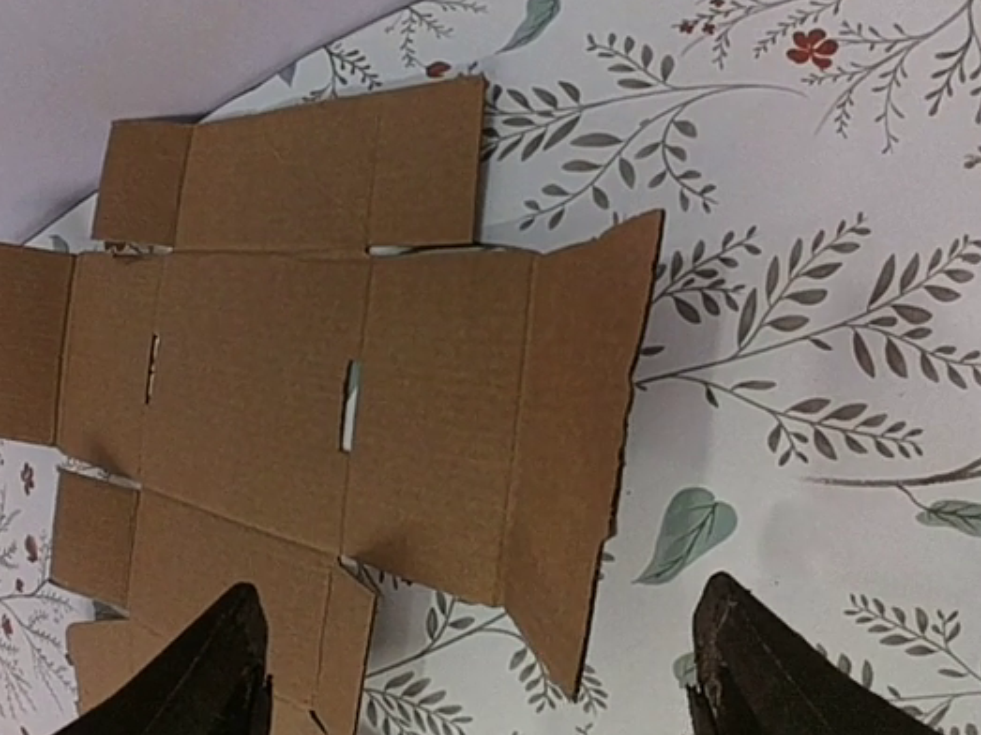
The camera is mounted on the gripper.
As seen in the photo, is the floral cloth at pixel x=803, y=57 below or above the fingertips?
Above

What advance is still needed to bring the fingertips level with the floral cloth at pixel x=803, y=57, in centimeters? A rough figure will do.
~11 centimeters

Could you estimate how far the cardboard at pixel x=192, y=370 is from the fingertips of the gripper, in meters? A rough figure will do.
~0.18 meters

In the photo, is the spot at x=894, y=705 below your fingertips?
Yes

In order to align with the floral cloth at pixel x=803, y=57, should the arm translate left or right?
Right

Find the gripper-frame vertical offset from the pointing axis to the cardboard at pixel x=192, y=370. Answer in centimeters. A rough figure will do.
4 centimeters down

